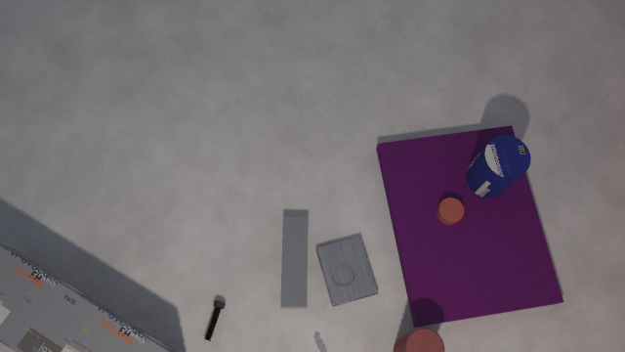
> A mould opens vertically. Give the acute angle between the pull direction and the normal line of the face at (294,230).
about 0 deg
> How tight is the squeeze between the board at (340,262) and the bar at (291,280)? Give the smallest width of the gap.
about 0.010 metres
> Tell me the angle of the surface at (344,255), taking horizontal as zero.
about 0 deg
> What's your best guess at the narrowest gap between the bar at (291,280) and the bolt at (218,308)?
about 0.059 metres
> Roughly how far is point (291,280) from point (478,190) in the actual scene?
about 0.233 metres
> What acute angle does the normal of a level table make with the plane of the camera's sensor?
about 70 deg
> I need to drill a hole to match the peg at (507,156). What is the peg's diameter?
about 0.049 metres
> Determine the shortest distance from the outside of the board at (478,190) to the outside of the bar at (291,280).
about 0.096 metres
